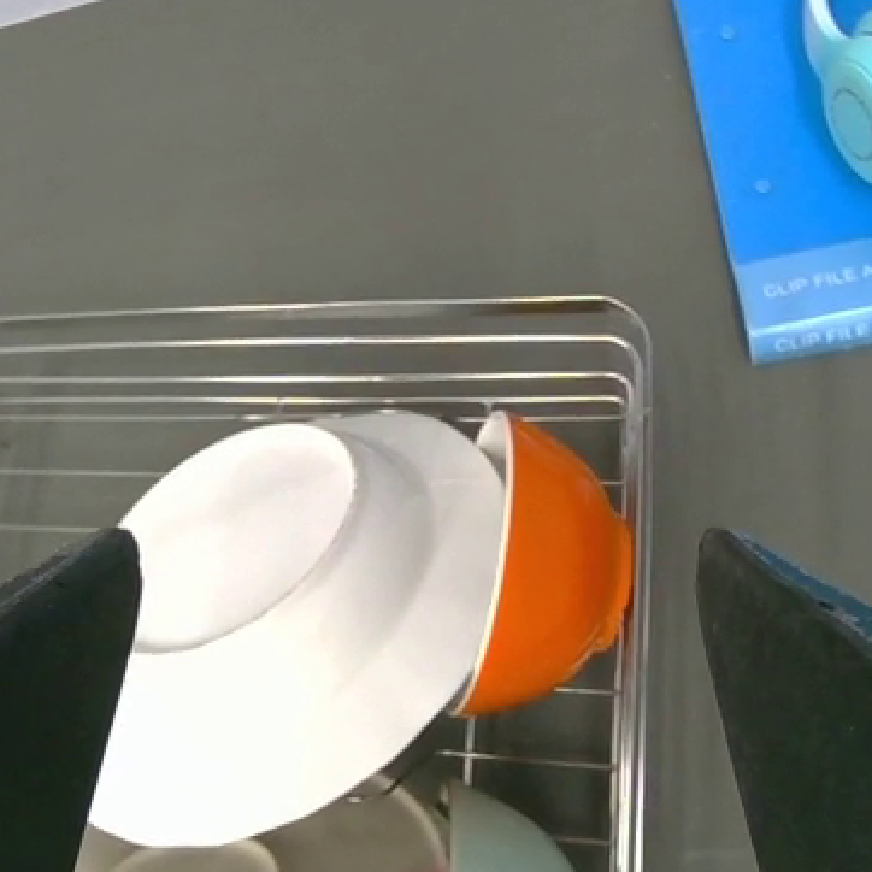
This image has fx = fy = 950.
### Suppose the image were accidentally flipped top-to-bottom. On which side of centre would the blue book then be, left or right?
right

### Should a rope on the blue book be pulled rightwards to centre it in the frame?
no

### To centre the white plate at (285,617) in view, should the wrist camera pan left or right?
left

